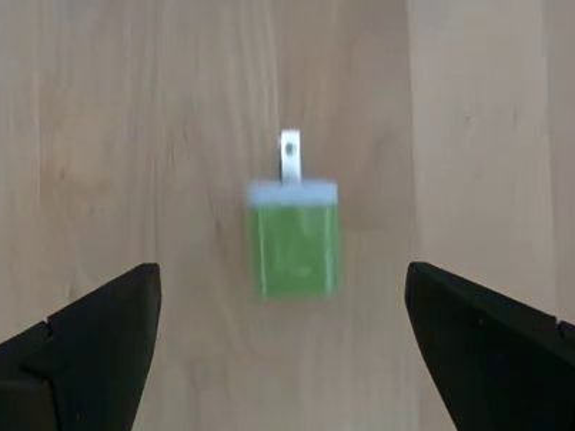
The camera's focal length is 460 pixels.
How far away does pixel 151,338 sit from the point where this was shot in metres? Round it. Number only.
0.09
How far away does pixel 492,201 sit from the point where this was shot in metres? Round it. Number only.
0.17
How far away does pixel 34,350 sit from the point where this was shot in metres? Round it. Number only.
0.06
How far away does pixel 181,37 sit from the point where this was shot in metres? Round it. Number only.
0.17
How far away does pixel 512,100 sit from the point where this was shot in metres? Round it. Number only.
0.17
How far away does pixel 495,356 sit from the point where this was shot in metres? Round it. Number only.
0.08
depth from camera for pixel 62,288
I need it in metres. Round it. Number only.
0.17
